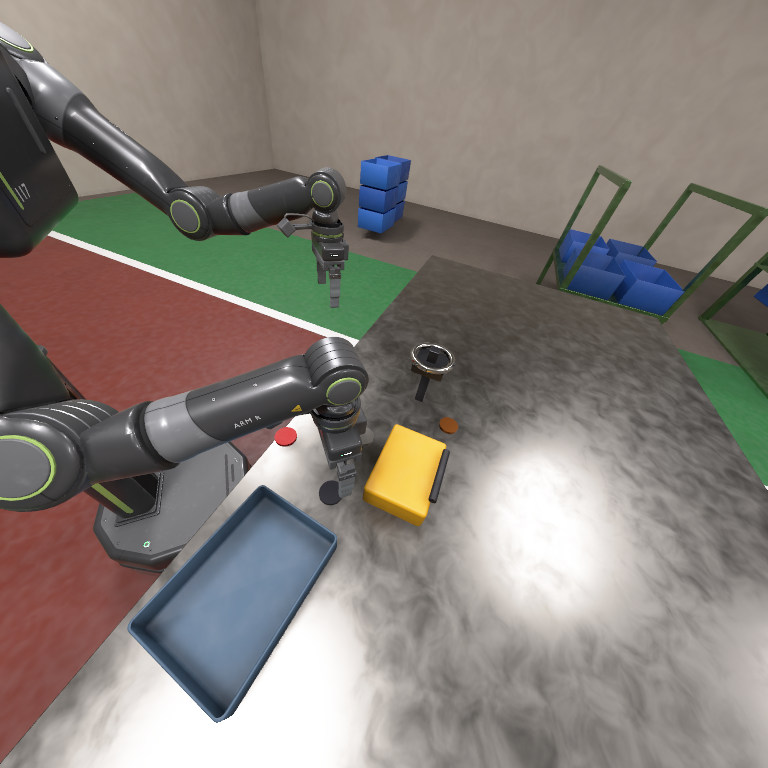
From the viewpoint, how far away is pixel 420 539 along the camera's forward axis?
54.7cm

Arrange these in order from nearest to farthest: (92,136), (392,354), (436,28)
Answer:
(92,136), (392,354), (436,28)

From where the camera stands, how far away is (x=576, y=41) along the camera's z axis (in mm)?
4030

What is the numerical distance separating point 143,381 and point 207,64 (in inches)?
246.09

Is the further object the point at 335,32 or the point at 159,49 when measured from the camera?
the point at 335,32

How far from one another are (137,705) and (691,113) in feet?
24.209

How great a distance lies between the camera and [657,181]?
4.568 meters

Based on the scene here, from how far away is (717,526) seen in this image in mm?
648

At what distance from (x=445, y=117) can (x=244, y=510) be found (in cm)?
689.2

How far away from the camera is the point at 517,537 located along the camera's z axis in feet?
1.882

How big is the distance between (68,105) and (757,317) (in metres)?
6.706

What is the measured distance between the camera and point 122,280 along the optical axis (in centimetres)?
254.8

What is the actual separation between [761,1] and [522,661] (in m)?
7.221

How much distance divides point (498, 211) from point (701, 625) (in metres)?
6.632

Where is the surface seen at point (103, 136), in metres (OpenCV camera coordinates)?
(-0.515, -0.454, 0.517)

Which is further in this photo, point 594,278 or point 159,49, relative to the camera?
point 159,49

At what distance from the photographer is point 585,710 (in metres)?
0.412

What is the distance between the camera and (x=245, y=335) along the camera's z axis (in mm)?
2224

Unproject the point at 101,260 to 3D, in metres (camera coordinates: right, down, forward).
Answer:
(-2.756, -1.205, 2.746)

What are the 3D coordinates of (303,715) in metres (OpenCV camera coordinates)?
(-0.107, 0.442, 0.375)

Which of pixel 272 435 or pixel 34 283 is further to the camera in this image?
pixel 34 283

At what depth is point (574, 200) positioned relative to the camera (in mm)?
5086

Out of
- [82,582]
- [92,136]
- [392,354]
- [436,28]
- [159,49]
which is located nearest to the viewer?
[92,136]
